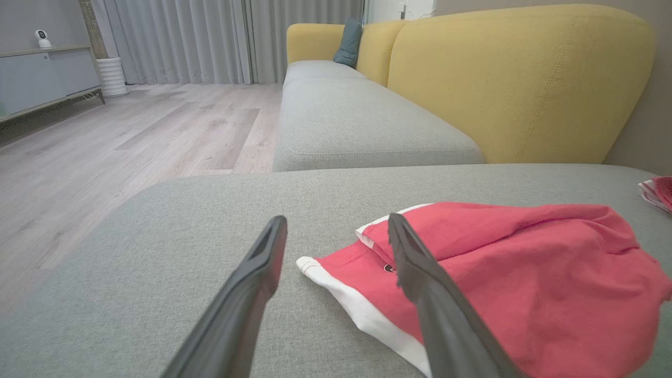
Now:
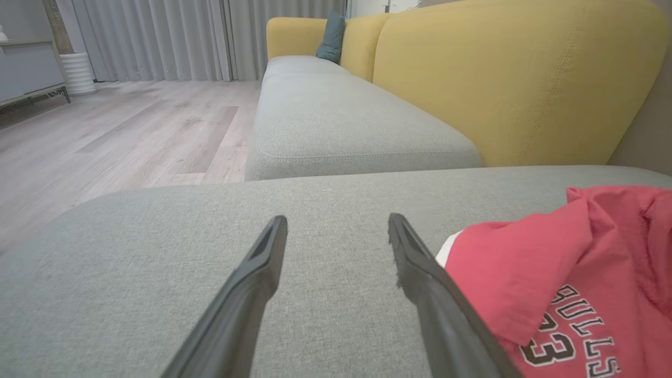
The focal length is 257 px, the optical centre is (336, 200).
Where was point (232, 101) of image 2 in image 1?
[253, 103]
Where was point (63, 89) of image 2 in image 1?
[98, 91]
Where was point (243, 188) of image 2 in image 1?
[279, 175]
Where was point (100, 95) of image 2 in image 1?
[131, 97]
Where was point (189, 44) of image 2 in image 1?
[213, 49]
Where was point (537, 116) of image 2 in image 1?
[532, 119]
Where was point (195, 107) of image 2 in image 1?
[219, 109]
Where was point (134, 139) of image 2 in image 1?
[166, 138]
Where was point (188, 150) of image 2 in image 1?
[216, 149]
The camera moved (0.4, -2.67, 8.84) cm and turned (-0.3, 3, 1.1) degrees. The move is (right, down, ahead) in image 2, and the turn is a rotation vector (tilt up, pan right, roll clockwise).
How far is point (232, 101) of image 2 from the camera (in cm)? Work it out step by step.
Same point in image 1: (253, 103)
Lens distortion: small
Corrected for the turn = (253, 103) rotated by (0.3, -3, -1.1) degrees = (236, 101)
Parallax in x = 236 - 232 = 4 px, too small to triangulate
Estimated depth ≈ 232.0 cm
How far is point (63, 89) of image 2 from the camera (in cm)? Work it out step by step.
Same point in image 1: (98, 91)
Lens distortion: too large to triangulate
Estimated depth ≈ 205.9 cm
